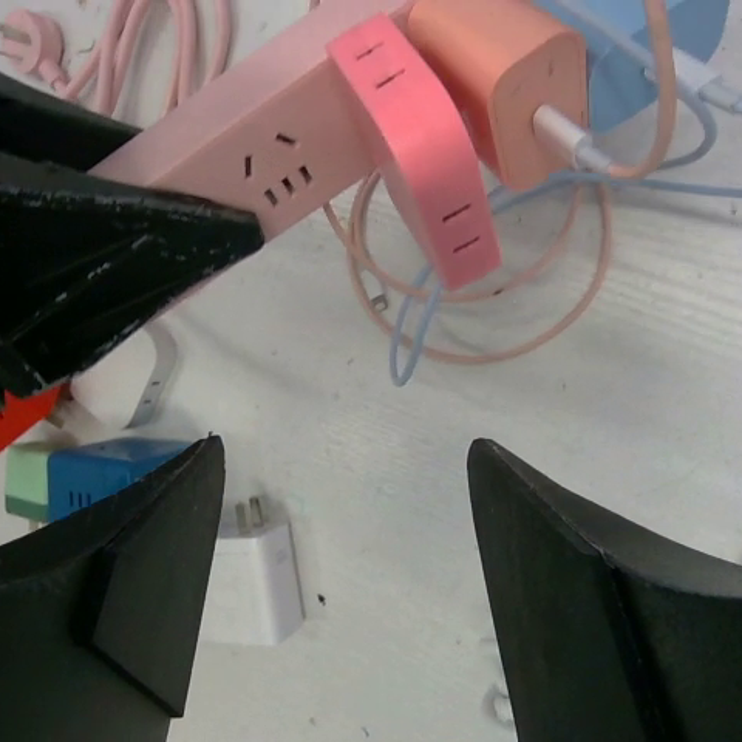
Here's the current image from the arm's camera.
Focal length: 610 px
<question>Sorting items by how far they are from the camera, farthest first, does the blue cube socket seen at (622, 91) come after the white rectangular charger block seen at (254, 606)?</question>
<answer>Yes.</answer>
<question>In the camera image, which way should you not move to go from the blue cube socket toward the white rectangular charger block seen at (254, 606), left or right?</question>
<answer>Right.</answer>
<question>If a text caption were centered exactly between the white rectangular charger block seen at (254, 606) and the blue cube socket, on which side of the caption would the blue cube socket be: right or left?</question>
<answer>Right.</answer>
